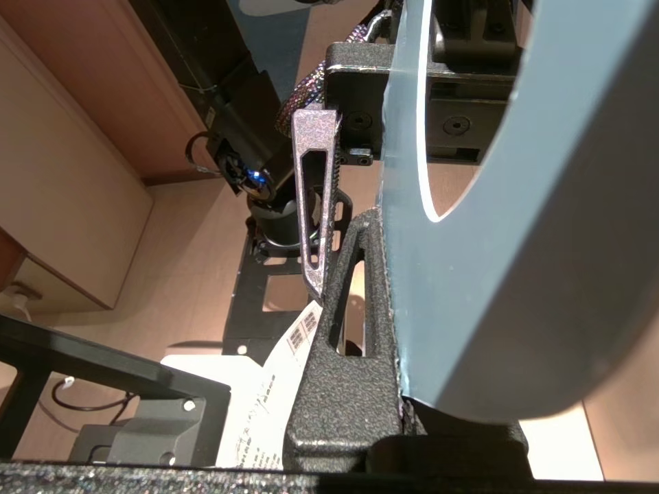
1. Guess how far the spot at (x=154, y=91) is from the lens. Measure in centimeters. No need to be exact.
Approximately 114cm.
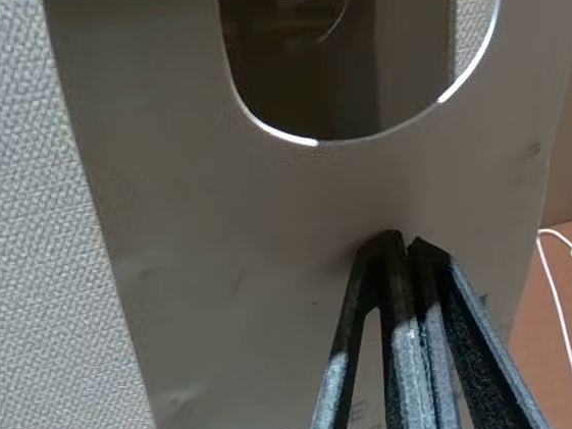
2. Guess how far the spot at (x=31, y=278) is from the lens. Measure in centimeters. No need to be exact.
Approximately 16cm.
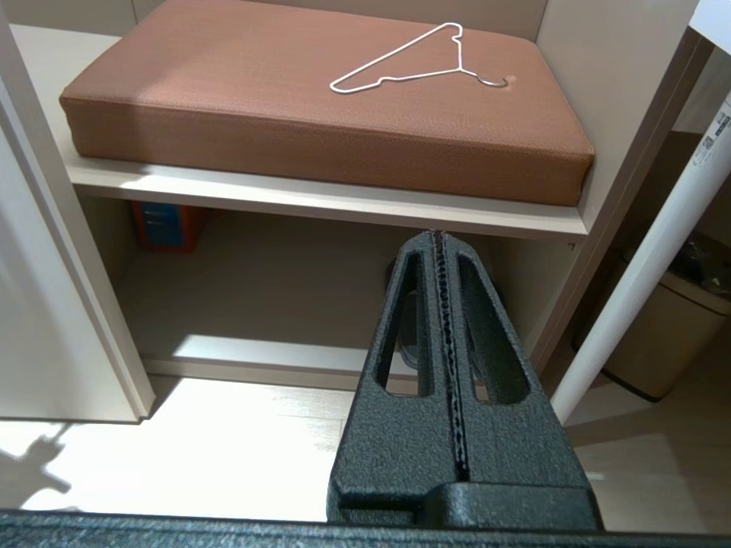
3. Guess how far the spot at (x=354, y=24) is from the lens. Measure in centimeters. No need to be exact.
Approximately 85cm.
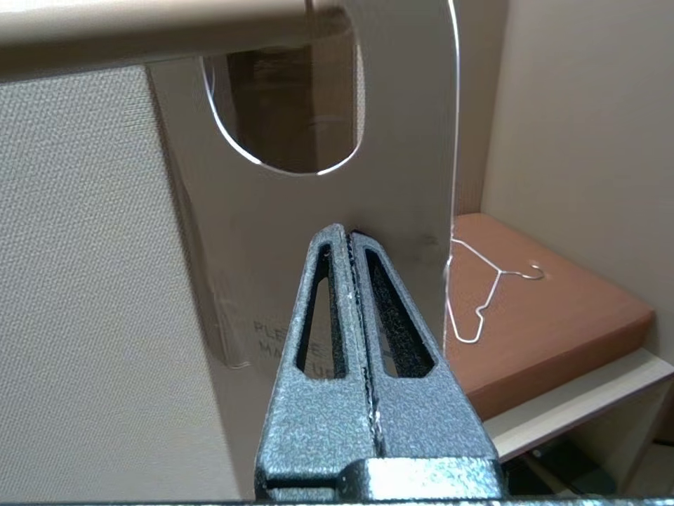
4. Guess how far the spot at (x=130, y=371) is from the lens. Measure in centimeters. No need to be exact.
Approximately 21cm.
